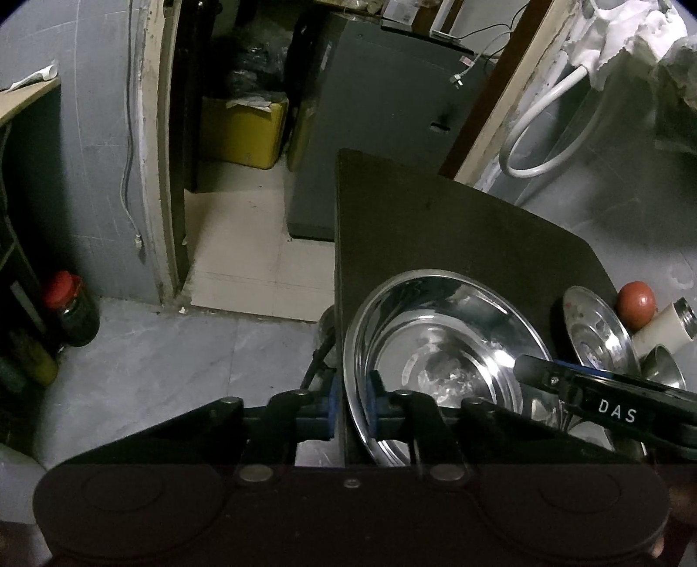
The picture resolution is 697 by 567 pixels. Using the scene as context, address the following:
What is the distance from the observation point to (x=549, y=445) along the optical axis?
0.063 metres

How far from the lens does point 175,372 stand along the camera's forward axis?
837 mm

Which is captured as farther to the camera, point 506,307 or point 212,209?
point 212,209

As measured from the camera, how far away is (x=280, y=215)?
1.348m

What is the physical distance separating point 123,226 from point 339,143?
0.690 metres

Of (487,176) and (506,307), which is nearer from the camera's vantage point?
(506,307)

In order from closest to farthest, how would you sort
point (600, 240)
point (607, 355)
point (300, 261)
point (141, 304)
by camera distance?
point (607, 355)
point (600, 240)
point (141, 304)
point (300, 261)

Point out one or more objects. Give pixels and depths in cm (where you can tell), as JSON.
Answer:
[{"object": "matt black table", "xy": [436, 231], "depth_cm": 31.3}, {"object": "walls", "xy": [79, 131]}]

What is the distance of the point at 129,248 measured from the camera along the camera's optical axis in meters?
0.741

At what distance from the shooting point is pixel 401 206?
0.319 meters

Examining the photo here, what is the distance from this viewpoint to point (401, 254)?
0.274 metres

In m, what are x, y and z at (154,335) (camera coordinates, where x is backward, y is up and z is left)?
(-0.877, -0.119, 0.620)

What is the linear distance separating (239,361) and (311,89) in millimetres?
908

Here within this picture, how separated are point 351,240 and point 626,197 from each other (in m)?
0.516

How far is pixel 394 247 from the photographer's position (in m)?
0.275

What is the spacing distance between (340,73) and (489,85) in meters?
0.421

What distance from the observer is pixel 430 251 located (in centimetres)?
29.0

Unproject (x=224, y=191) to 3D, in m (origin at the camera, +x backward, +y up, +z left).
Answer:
(-1.333, 0.472, 0.580)
